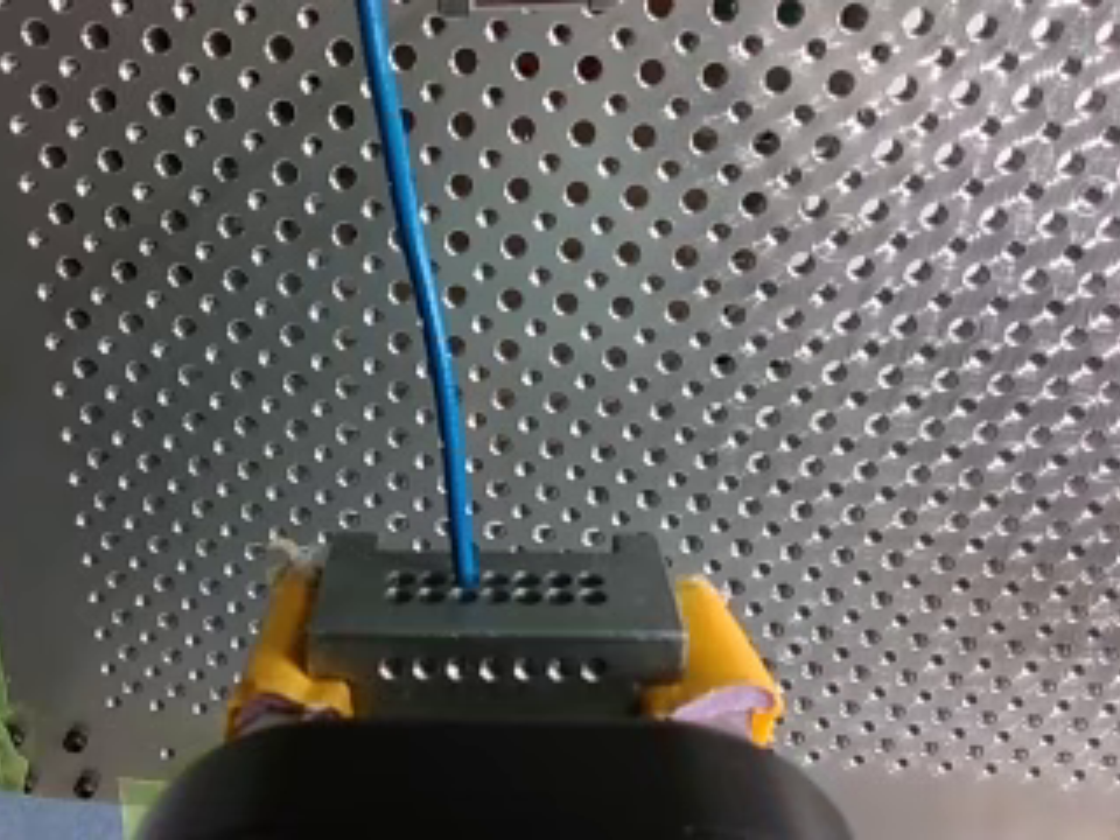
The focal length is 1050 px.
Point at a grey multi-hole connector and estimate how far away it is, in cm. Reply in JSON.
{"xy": [544, 642], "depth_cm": 12.4}
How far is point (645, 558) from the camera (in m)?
0.139
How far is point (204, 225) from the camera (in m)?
0.373
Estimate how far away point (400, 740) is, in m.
0.092
